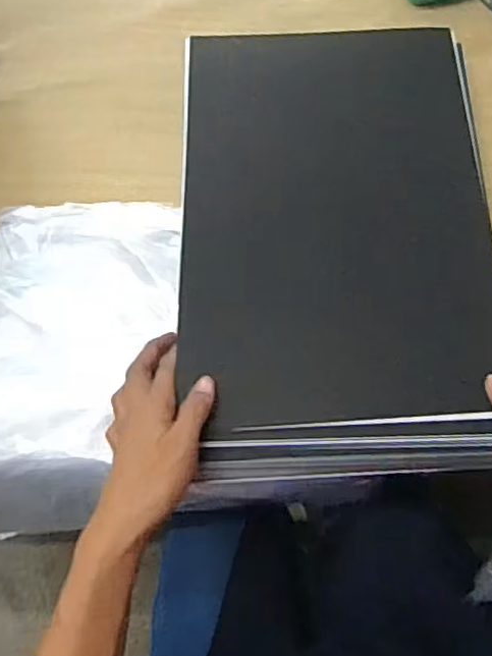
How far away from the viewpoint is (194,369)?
46.3cm

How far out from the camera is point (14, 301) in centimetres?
53.0

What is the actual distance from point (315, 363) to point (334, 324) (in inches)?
1.38

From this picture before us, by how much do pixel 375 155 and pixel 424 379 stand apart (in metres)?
0.20

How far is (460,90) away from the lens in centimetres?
53.3

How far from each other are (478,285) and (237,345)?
195 mm

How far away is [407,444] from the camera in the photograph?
1.461 ft

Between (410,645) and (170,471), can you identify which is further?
(410,645)

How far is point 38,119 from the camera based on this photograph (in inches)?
25.19

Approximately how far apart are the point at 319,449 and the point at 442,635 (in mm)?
267

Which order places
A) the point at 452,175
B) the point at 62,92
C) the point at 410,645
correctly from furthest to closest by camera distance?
the point at 62,92
the point at 410,645
the point at 452,175

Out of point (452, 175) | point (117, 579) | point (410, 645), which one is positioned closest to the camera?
point (117, 579)

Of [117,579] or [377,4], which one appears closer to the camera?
[117,579]

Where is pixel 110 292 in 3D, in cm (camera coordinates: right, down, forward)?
(-10.9, -3.1, 53.0)

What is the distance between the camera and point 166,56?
0.64 m

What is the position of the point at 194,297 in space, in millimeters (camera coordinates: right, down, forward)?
(-38, -25, 483)

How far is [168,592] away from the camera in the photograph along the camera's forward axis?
63.7 cm

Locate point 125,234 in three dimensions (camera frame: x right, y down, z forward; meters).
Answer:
(-0.100, -0.082, 0.543)

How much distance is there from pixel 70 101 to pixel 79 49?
0.237 feet

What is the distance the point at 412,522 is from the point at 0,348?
0.44 m

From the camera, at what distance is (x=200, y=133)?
0.54m

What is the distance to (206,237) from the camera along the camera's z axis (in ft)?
1.64

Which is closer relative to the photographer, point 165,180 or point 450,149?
point 450,149
